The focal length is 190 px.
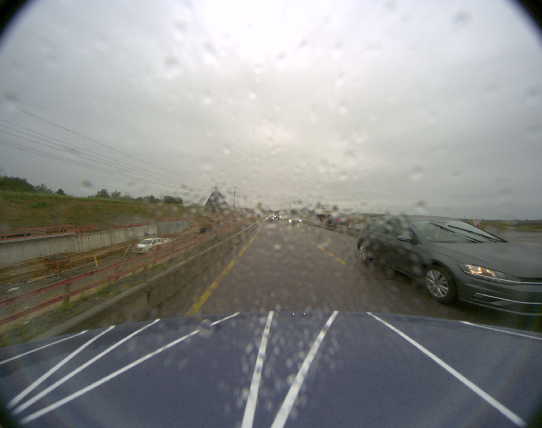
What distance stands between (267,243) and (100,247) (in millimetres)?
35230

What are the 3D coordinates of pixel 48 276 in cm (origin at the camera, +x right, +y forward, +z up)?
(-1856, 1581, -503)

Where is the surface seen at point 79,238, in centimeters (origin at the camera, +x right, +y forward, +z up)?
(-2958, 2921, -351)

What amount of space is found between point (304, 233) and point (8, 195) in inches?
1728

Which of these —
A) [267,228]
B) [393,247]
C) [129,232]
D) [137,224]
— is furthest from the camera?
[137,224]

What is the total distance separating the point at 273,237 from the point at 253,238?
1.46m

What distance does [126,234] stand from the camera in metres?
38.2

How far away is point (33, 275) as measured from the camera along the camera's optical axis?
17193mm

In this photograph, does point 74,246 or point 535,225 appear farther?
point 74,246

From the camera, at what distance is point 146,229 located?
44.2 metres

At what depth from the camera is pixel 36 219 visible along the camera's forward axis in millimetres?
27841

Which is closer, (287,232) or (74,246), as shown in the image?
(287,232)

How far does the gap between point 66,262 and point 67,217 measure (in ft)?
77.8

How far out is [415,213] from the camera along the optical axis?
33.2 metres

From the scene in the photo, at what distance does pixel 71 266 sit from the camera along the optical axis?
1979 cm

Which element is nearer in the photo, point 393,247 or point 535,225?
point 393,247

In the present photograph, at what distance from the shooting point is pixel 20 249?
22.5m

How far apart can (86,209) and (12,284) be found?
2843 cm

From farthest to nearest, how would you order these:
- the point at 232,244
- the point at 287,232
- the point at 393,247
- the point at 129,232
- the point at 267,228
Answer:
1. the point at 129,232
2. the point at 267,228
3. the point at 287,232
4. the point at 232,244
5. the point at 393,247

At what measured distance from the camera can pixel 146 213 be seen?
170 ft

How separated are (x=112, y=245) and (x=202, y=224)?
1686 inches

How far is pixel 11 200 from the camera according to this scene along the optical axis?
2803 centimetres

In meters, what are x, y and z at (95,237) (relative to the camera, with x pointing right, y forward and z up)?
(-29.50, 31.82, -3.62)
